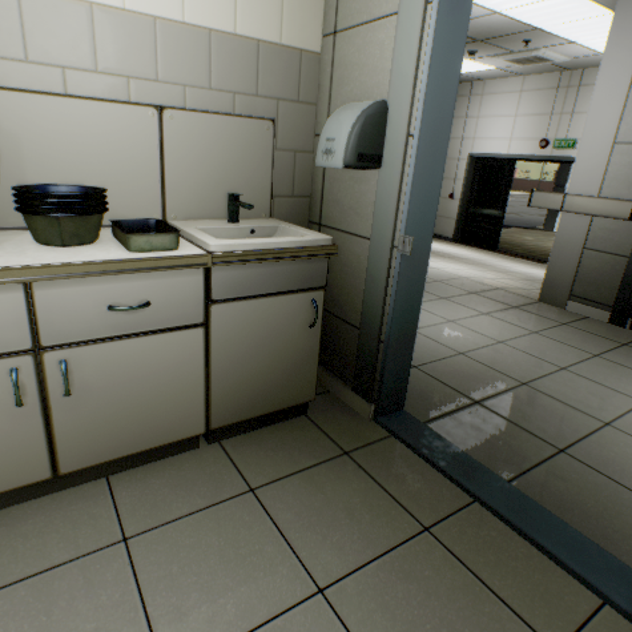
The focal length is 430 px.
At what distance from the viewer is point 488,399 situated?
2660 millimetres

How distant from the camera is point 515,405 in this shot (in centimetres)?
263

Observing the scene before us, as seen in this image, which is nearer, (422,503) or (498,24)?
(422,503)

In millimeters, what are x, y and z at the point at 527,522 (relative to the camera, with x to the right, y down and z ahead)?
(829, 809, 1735)

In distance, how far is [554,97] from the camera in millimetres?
8970

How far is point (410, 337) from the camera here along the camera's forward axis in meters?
2.24

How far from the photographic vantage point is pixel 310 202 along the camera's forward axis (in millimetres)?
2528

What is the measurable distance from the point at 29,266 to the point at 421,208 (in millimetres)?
1571

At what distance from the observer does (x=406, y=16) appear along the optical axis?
5.73ft

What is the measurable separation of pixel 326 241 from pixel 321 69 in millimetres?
1052

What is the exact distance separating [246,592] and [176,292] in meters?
1.06

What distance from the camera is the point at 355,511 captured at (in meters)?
1.74

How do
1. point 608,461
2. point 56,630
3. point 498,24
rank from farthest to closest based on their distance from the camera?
1. point 498,24
2. point 608,461
3. point 56,630

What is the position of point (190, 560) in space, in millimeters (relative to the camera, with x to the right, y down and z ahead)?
(-430, 835, 1462)

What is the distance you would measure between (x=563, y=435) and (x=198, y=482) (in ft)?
6.28

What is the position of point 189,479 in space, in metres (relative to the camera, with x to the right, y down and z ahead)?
(-0.54, 0.69, 1.81)

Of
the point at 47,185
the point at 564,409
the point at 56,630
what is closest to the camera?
the point at 56,630

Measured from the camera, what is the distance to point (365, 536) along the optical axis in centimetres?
163

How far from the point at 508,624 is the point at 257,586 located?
31.2 inches

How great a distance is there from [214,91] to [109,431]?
5.31 ft

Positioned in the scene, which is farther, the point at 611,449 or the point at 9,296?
the point at 611,449

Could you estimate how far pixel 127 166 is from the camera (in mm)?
1895

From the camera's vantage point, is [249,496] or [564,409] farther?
[564,409]
